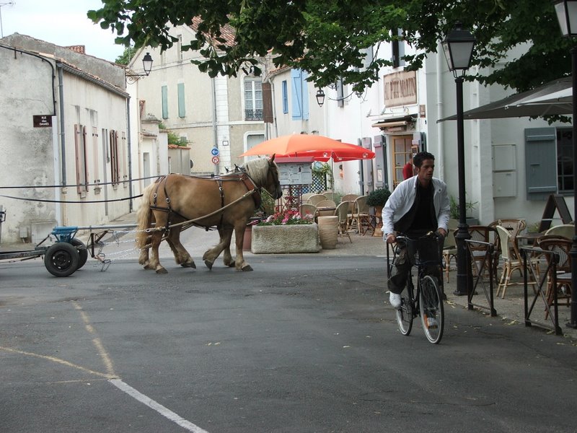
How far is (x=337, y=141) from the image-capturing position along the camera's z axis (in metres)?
20.9

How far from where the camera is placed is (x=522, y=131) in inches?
799

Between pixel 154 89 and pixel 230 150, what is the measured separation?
7.03 meters

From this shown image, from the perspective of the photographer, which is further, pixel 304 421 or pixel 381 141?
pixel 381 141

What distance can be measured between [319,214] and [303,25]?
9490 millimetres

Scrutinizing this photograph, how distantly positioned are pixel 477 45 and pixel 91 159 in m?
15.7

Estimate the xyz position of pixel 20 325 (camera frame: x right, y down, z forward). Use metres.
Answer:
(-2.90, 1.18, 9.88)

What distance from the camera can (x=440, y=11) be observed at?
14352 millimetres

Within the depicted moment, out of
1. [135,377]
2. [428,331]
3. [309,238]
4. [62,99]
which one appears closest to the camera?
[135,377]

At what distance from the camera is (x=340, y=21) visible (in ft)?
44.2

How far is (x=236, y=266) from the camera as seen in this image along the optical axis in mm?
14891

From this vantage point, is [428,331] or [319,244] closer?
[428,331]

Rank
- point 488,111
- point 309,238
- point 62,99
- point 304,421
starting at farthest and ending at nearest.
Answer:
point 62,99 → point 309,238 → point 488,111 → point 304,421

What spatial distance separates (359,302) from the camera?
11.3m

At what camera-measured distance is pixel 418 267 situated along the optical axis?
846 cm

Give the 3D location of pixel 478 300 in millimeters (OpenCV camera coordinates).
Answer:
(2316, 1024, 11102)

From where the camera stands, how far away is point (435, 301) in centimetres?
812

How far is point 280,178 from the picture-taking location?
19797 millimetres

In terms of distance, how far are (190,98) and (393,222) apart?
164ft

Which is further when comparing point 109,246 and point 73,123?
point 73,123

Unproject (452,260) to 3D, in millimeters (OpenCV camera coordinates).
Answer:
(2899, 771, 16094)

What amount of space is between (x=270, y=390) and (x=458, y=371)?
61.8 inches

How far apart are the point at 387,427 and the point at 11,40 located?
84.1ft
